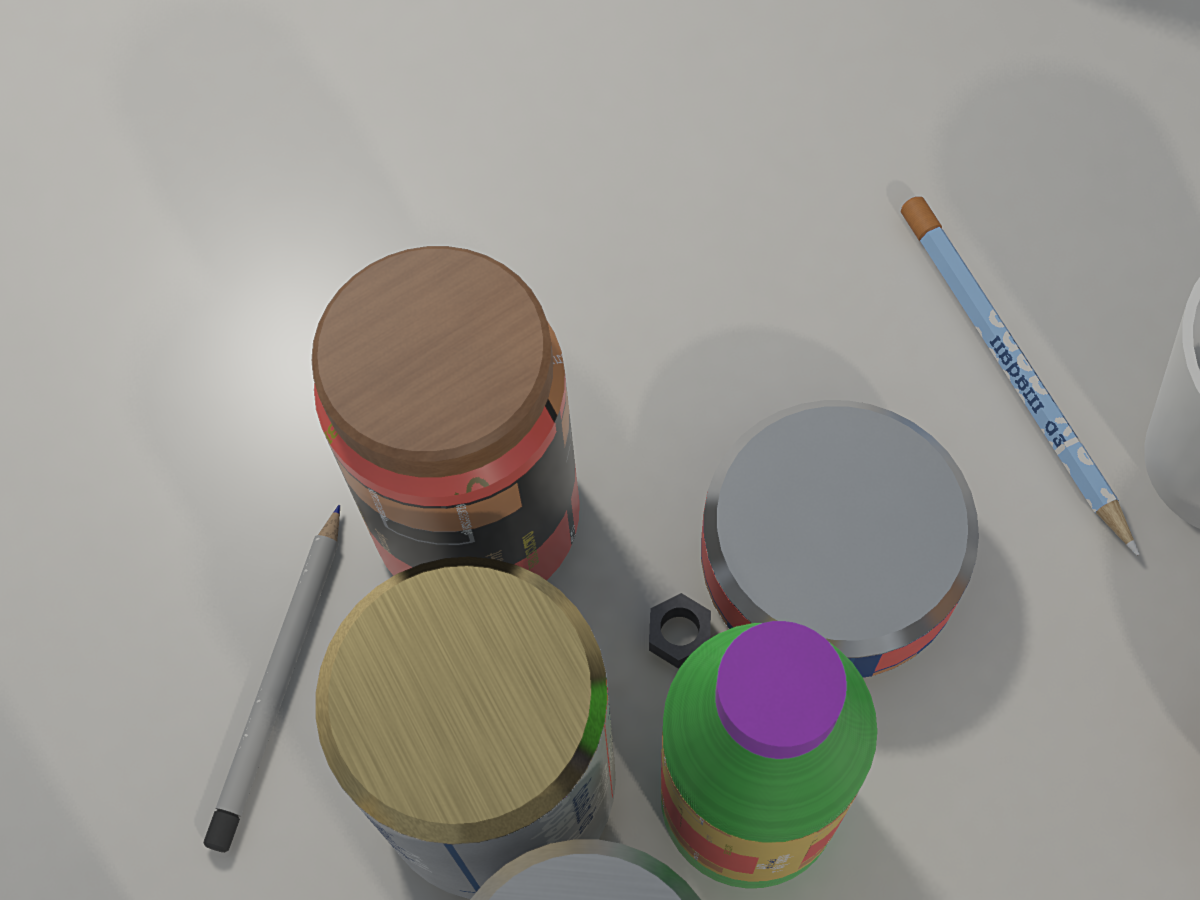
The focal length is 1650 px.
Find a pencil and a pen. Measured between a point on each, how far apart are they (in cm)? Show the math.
Pencil: at (1017, 368), depth ≈ 55.4 cm
Pen: at (273, 688), depth ≈ 51.9 cm
Gap in the image plane ≈ 26.4 cm
Depth gap = 55.4 - 51.9 = 3.5 cm
Straight-line distance = sqrt(gap in the image plane^2 + depth gap^2) = sqrt(26.4^2 + 3.5^2) = 26.6 cm
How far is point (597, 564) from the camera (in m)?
0.540
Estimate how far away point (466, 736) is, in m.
0.408
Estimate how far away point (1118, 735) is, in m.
0.513
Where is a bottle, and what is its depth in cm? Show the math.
Position in the image: (763, 752)
Edges: (662, 751), (872, 758)
Size in the image = sqrt((872 - 662)^2 + (758 - 751)^2) = 210 px
Physical size ≈ 5.3 cm
Distance = focal length * physical size / size in the image = 1650 * 5.3 / 210 = 41.6 cm
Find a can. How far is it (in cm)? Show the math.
Position in the image: (841, 530)
Edges: (710, 483), (970, 578)
Size in the image = sqrt((970 - 710)^2 + (578 - 483)^2) = 277 px
Physical size ≈ 8.4 cm
Distance = focal length * physical size / size in the image = 1650 * 8.4 / 277 = 50.0 cm
